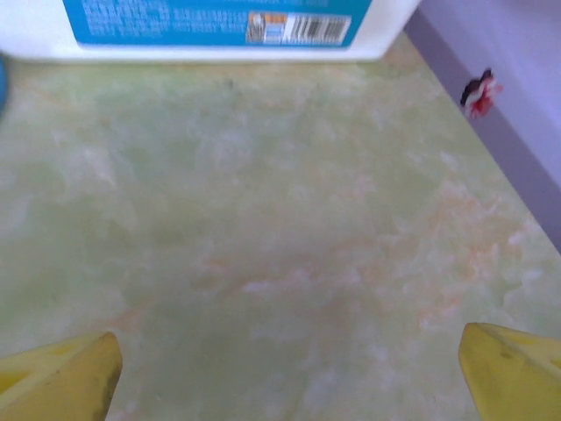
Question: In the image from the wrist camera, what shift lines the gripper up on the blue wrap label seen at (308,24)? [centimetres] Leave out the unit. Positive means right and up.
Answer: (2, 9)

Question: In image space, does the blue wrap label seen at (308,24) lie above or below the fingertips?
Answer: above

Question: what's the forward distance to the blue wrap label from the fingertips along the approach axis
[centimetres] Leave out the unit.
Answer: 19

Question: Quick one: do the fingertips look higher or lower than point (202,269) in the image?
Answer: lower

